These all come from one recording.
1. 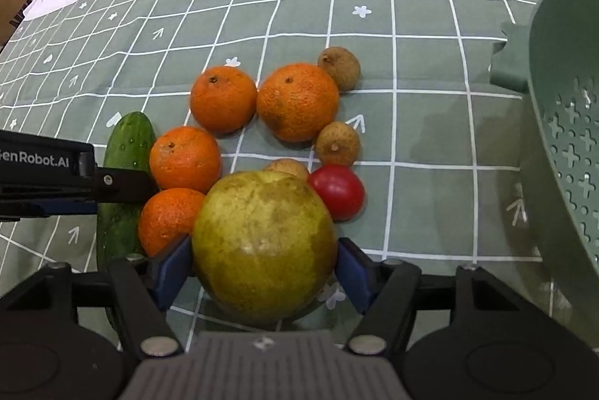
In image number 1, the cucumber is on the left.
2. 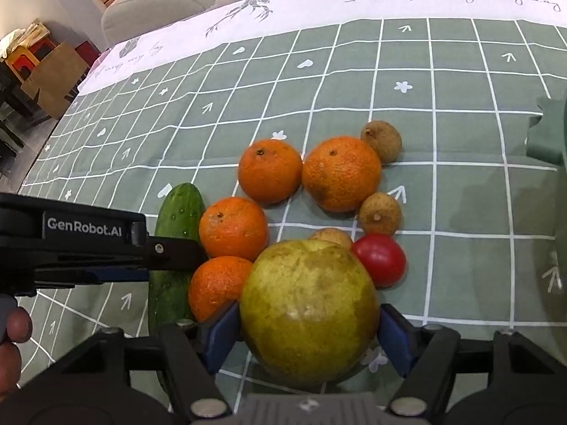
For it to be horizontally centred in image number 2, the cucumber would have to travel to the right.
